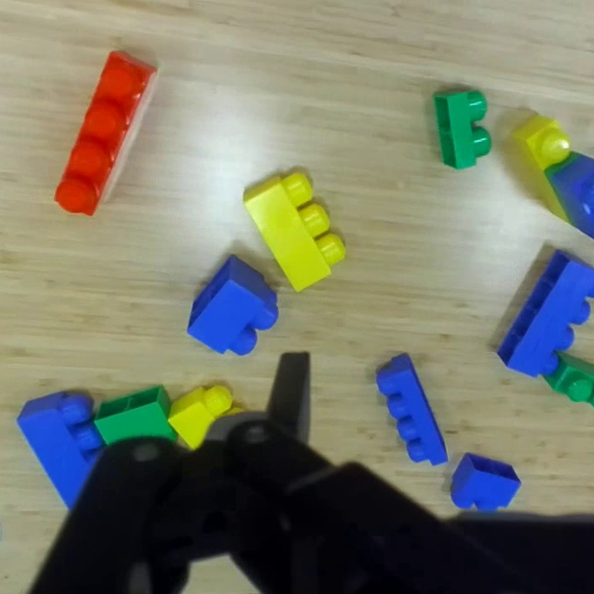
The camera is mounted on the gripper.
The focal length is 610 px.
Operator: Tell me if the askew blue block at (539,333) would slide into a 3 inches opening without touching the sides.
A. Yes
B. No
Robot: A.
Operator: Quick question, how long is the askew blue block at (539,333)?
A. 5 inches
B. 2 inches
Robot: A.
Operator: What's the distance from my viewpoint to the blue brick at (488,482)?
A. 47 inches
B. 28 inches
Robot: B.
